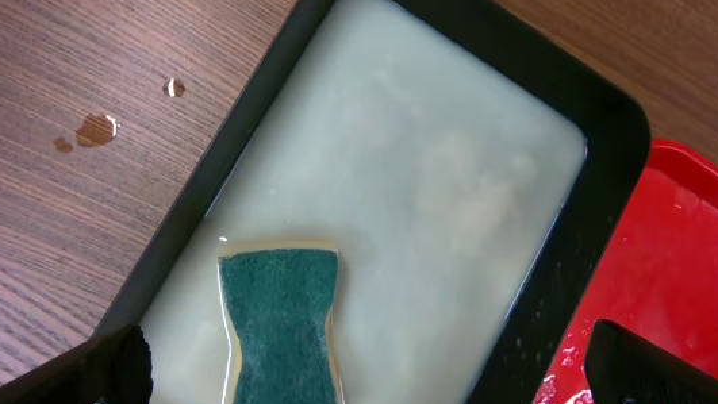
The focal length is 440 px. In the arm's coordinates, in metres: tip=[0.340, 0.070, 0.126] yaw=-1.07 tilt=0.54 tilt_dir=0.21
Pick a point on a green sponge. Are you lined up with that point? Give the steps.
Green sponge: at (279, 279)
Going straight down, the gripper lands at: (325, 278)
Error right in the picture ≈ -0.021 m
Error up in the picture ≈ 0.000 m
Picture right, in the arm's axes = (cos(yaw), sin(yaw)) = (cos(-1.07), sin(-1.07)) = (0.480, -0.877)
Picture up, in the arm's axes = (-sin(yaw), cos(yaw)) = (0.877, 0.480)
Move = error right × picture right + error up × picture up = -0.021 × (0.480, -0.877) + 0.000 × (0.877, 0.480) = (-0.010, 0.018) m
Target = tip + move = (0.340, 0.070) + (-0.010, 0.018) = (0.330, 0.088) m
Distance to move = √((-0.010)² + 0.018²) = 0.021 m
Lined up (within 0.02 m)? 0.021 ≥ 0.02, so no
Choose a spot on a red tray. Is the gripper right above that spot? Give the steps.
Red tray: at (697, 283)
Going straight down, the gripper lands at: (325, 278)
Error right in the picture ≈ 0.232 m
Error up in the picture ≈ -0.011 m
Picture right, in the arm's axes = (cos(yaw), sin(yaw)) = (cos(-1.07), sin(-1.07)) = (0.480, -0.877)
Picture up, in the arm's axes = (-sin(yaw), cos(yaw)) = (0.877, 0.480)
Move = error right × picture right + error up × picture up = 0.232 × (0.480, -0.877) + (-0.011) × (0.877, 0.480) = (0.102, -0.209) m
Target = tip + move = (0.340, 0.070) + (0.102, -0.209) = (0.442, -0.139) m
Distance to move = √(0.102² + (-0.209)²) = 0.233 m
Lined up (within 0.02 m)? 0.233 ≥ 0.02, so no
